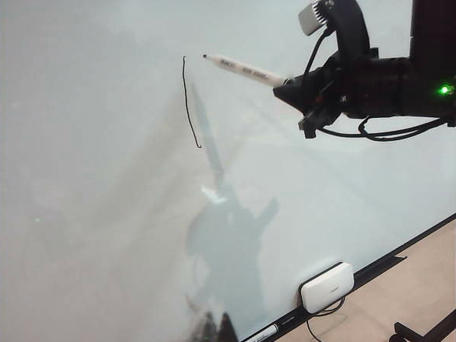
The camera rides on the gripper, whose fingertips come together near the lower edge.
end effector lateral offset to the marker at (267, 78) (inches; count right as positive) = +1.2
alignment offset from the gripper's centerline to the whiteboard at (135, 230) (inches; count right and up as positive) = -6.3, -8.9
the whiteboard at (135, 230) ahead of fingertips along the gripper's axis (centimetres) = 34.8
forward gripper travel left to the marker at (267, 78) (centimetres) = 40.1
